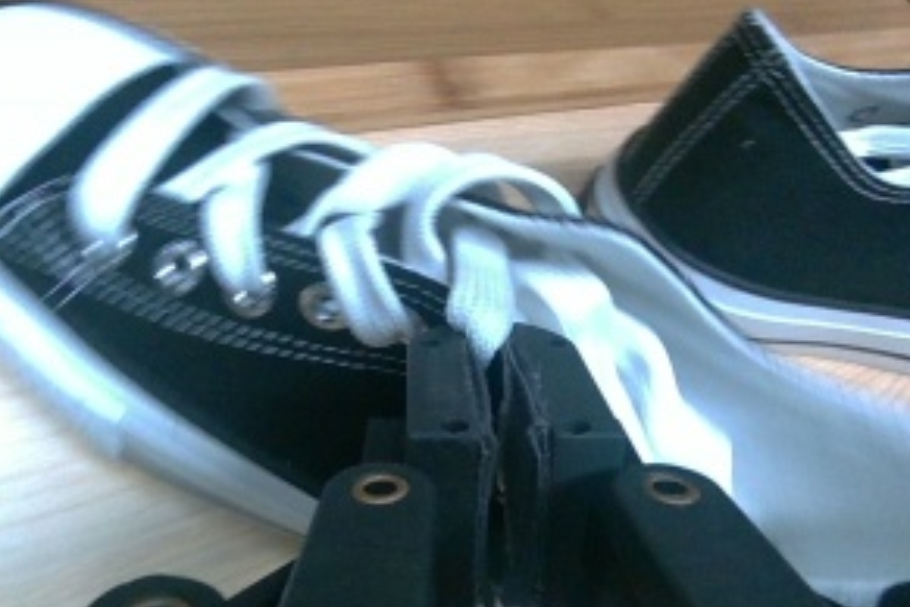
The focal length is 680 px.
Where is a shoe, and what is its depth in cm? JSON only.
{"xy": [858, 198], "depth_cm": 16.7}
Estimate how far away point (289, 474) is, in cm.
12.9
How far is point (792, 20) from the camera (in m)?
0.311
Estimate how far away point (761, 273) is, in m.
0.180
